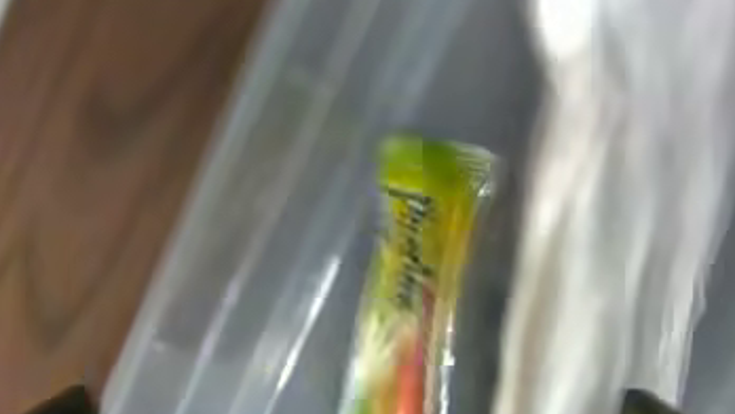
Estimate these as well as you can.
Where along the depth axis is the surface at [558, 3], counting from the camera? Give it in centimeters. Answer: About 22 centimeters
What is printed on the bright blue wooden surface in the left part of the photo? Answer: The wooden surface on the left is brown, not bright blue, and nothing is printed on it.
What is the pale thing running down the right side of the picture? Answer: It is a long, crumpled, whitish piece of soft-looking material, like cloth or plastic.
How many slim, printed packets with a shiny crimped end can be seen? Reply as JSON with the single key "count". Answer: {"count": 1}
